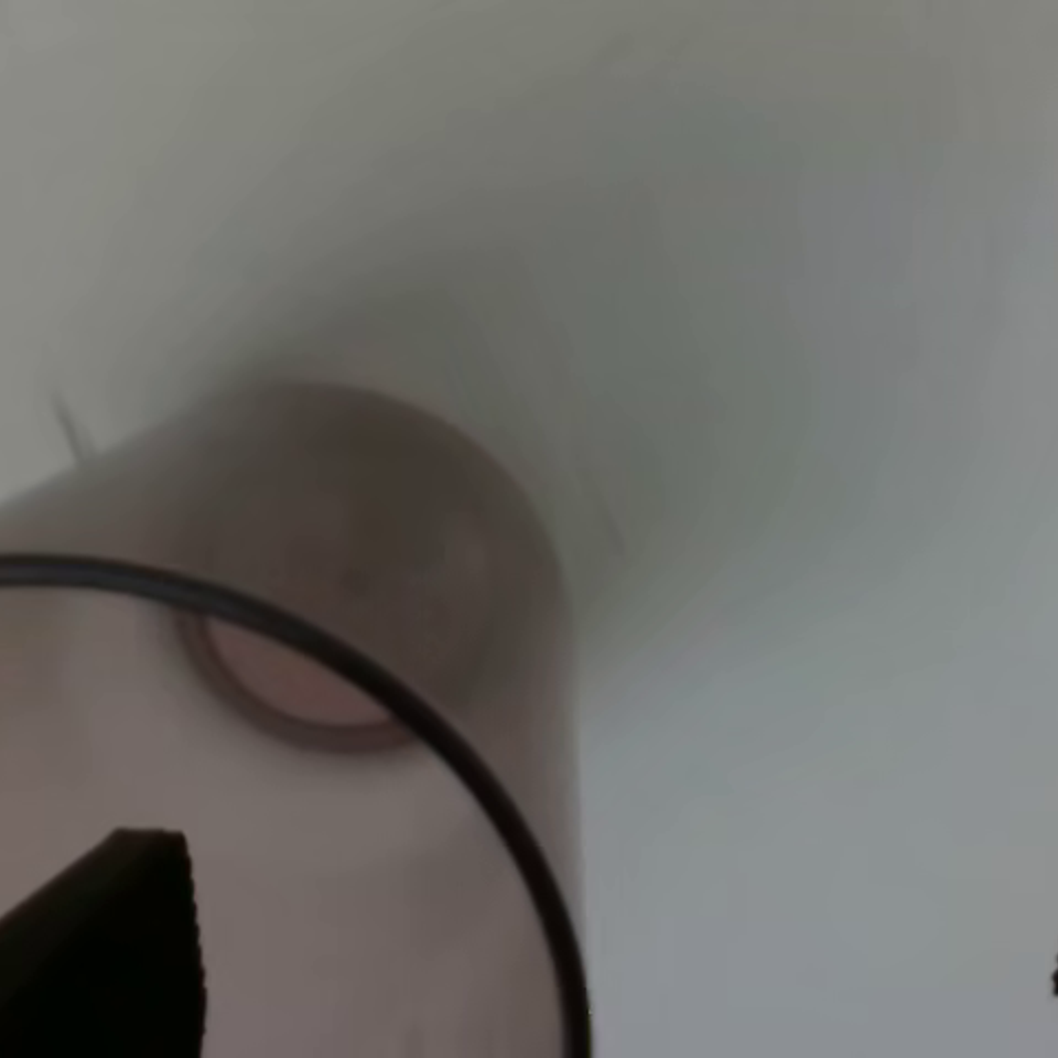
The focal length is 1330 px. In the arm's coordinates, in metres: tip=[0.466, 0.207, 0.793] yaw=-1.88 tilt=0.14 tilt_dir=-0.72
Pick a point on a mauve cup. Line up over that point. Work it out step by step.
Mauve cup: at (54, 717)
Going straight down, the gripper lands at: (595, 632)
Gap right in the picture ~ -0.073 m
Gap up in the picture ~ -0.010 m
Picture right, in the arm's axes = (cos(yaw), sin(yaw)) = (cos(-1.88), sin(-1.88)) = (-0.304, -0.953)
Picture up, in the arm's axes = (-sin(yaw), cos(yaw)) = (0.953, -0.304)
Move = gap right * picture right + gap up * picture up = -0.073 * (-0.304, -0.953) + (-0.010) * (0.953, -0.304) = (0.013, 0.073) m
New position = tip + move = (0.466, 0.207) + (0.013, 0.073) = (0.479, 0.280) m
Length of the move = sqrt(0.013**2 + 0.073**2) = 0.074 m
Lined up before the move (within 0.02 m)? 0.074 >= 0.02, so no
